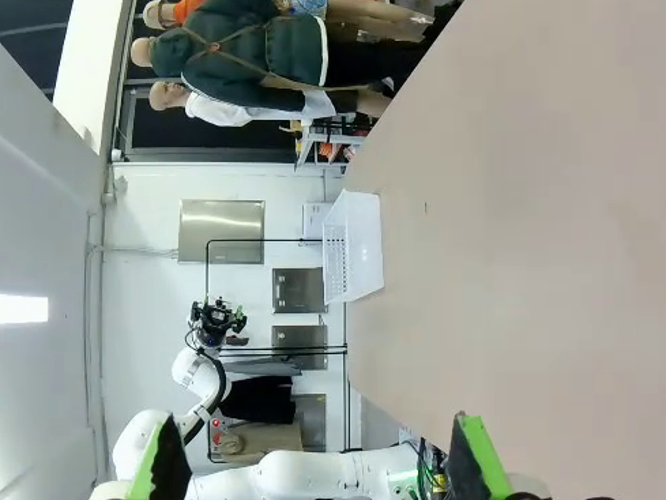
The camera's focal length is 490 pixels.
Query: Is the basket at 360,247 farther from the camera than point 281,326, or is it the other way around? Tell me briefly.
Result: Measured from the camera, the farther of the basket at 360,247 and point 281,326 is point 281,326.
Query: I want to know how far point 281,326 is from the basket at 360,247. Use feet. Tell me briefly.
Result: The distance separating point 281,326 and the basket at 360,247 is roughly 10.6 feet.
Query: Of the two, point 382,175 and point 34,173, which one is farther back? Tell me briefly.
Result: Of the two, point 382,175 and point 34,173, the farther is point 34,173.
